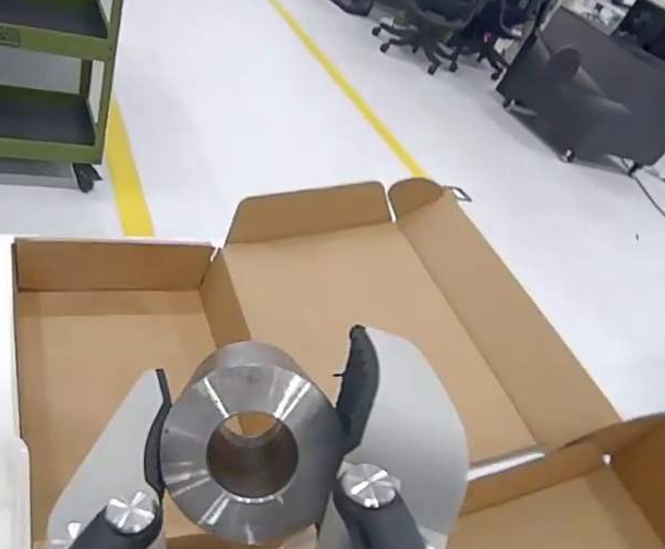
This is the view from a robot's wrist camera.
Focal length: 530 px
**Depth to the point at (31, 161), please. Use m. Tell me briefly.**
The range from the camera to the point at (31, 161) is 1.64 m.

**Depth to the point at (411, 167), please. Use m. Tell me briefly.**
The range from the camera to the point at (411, 167) is 2.78 m.

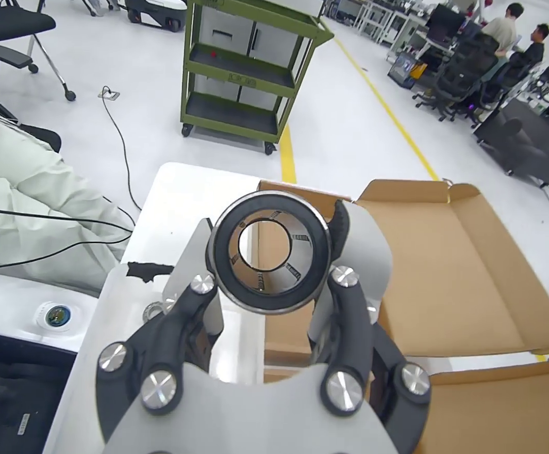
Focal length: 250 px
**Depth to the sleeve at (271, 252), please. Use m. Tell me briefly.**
The range from the camera to the sleeve at (271, 252) is 0.48 m.

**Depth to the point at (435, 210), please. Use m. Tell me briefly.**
The range from the camera to the point at (435, 210) is 0.52 m.

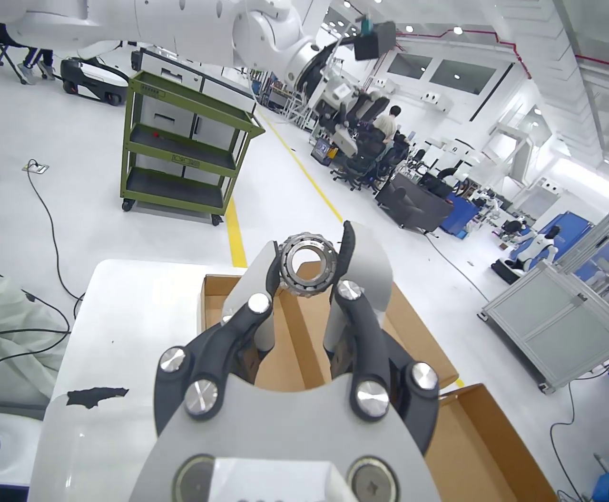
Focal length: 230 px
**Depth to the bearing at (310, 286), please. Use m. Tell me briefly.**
The range from the camera to the bearing at (310, 286) is 0.12 m.

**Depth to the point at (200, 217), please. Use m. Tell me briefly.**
The range from the camera to the point at (200, 217) is 1.72 m.

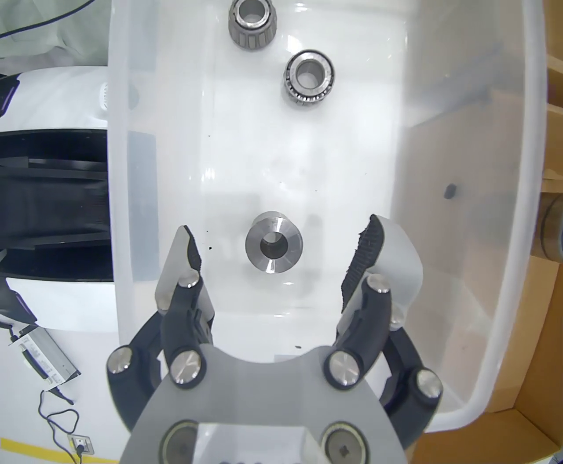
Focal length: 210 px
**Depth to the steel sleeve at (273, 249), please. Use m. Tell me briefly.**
The range from the camera to the steel sleeve at (273, 249) is 0.14 m.

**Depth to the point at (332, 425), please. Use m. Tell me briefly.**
The range from the camera to the point at (332, 425) is 0.05 m.

